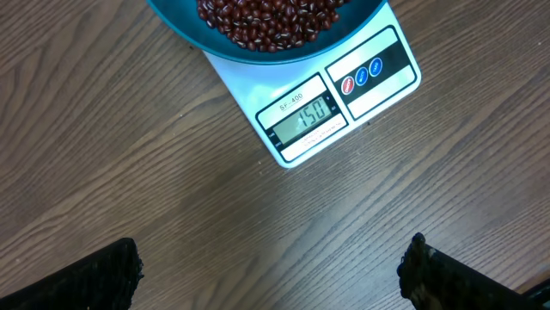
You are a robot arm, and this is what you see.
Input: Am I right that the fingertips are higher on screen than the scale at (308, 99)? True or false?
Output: False.
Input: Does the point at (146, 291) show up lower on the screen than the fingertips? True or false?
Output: True.
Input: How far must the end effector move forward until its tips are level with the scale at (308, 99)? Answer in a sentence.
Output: Ignoring sideways offset, the scale at (308, 99) is ahead of the fingertips along the tool axis by 0.175 m.
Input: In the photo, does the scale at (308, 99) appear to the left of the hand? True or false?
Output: false
